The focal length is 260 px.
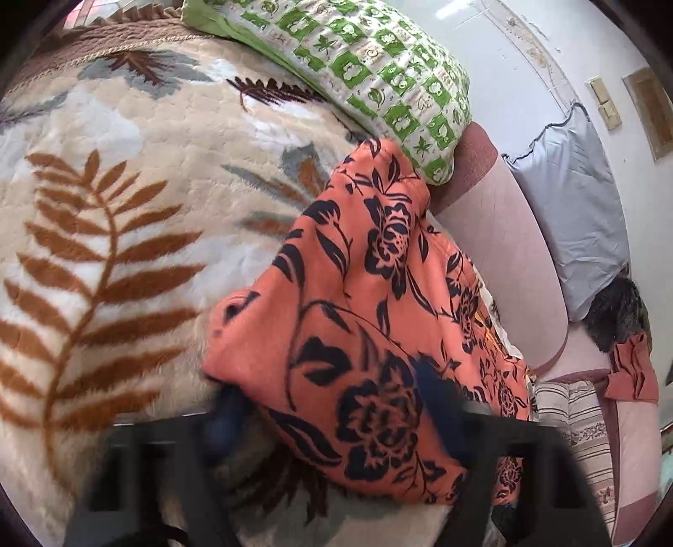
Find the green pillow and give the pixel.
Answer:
[379,76]

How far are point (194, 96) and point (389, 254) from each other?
217 mm

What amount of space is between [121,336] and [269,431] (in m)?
0.08

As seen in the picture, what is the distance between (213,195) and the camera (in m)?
0.14

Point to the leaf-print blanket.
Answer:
[105,210]

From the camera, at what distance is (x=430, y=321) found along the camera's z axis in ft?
0.66

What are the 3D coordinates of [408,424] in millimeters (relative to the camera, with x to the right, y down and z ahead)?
(37, 69, 116)

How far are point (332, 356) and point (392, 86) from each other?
1.079ft

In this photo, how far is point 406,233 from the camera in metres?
0.19

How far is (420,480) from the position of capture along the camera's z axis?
12.1cm

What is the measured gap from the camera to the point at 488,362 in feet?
0.96

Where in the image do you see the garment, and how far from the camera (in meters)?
[379,302], 0.152 meters

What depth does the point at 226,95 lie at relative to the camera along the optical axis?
18.1 centimetres

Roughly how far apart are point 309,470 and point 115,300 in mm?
125

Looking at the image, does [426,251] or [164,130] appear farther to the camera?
[426,251]

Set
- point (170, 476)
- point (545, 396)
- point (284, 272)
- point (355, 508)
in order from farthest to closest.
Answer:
point (545, 396), point (355, 508), point (284, 272), point (170, 476)

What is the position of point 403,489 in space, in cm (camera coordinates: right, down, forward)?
(4.0, 11.9, 11.7)

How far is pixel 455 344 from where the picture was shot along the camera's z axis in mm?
216

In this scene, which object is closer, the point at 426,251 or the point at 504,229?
the point at 426,251

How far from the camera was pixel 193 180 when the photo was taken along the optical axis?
130mm
